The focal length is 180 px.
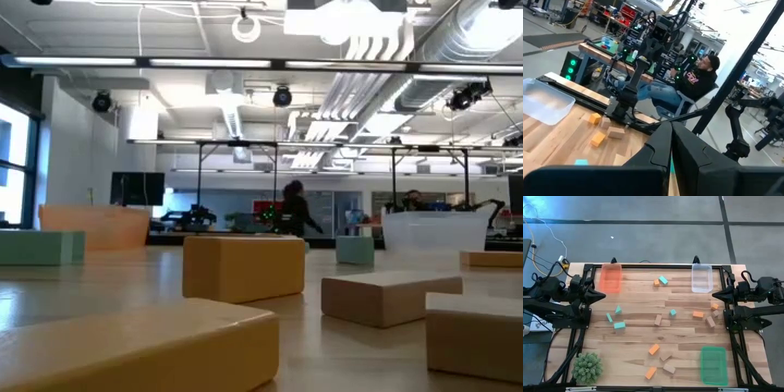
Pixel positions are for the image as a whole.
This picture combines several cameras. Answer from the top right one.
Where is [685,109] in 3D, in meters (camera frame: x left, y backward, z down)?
(-0.382, -2.176, 0.135)

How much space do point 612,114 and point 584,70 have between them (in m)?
1.245

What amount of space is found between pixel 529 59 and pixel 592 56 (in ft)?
5.741

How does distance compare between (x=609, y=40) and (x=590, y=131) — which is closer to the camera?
(x=590, y=131)

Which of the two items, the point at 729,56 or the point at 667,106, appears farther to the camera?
the point at 729,56

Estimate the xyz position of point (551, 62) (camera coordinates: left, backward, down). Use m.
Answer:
(1.736, -3.090, -0.596)

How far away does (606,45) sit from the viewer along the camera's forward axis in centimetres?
211.5

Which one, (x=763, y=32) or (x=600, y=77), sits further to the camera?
(x=600, y=77)

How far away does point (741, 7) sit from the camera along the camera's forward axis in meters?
4.639

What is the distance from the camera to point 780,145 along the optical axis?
531.8cm

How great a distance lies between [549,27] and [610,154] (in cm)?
530.2

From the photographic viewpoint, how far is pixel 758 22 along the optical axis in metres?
4.532

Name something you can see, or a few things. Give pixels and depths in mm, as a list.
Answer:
- seated person (692, 80): 1984 mm

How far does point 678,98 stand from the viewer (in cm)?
212.8

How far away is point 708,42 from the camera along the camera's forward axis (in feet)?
15.697

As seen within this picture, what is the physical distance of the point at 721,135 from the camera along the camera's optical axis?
3.709m

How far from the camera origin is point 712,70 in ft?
6.346

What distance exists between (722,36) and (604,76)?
3.691m
